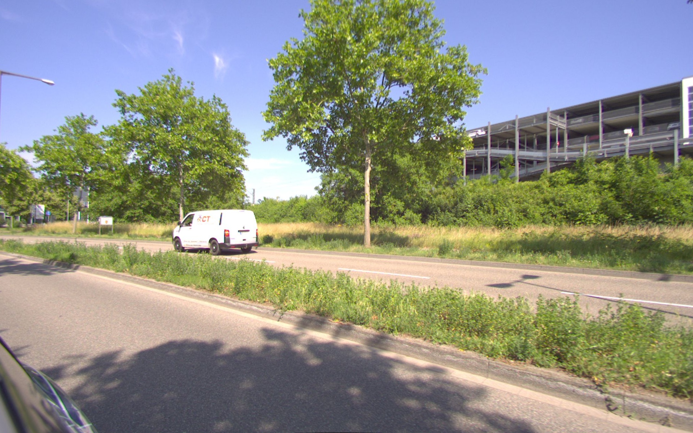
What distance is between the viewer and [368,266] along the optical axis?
11.4 meters

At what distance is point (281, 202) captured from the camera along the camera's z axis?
79.8m

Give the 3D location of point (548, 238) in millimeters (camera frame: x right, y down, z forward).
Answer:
(10310, 1129, 17919)

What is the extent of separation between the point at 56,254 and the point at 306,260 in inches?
368

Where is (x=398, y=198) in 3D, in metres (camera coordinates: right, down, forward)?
(5.65, -1.63, 35.34)

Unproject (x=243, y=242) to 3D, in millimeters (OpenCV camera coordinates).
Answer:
(-3869, 1049, 14320)

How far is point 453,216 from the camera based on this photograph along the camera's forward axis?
3736 centimetres

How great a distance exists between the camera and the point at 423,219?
40462mm

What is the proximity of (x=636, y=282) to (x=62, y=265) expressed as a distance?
53.2 ft

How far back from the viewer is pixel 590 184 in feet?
95.6

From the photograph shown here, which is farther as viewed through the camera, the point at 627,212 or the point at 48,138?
the point at 48,138

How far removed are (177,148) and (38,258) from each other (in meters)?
11.3

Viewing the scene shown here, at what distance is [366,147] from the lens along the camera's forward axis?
1913 cm

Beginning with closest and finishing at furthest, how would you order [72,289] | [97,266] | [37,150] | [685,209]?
1. [72,289]
2. [97,266]
3. [685,209]
4. [37,150]

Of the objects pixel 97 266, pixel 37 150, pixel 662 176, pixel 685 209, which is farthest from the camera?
pixel 37 150

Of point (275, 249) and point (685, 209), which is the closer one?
point (275, 249)

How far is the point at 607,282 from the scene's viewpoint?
815cm

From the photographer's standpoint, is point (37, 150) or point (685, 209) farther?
point (37, 150)

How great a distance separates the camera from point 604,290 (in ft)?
24.1

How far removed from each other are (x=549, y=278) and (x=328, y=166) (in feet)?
44.8

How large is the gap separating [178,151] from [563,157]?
5639 centimetres

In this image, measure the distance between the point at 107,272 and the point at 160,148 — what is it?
21.5 metres

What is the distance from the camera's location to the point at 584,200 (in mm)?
26061
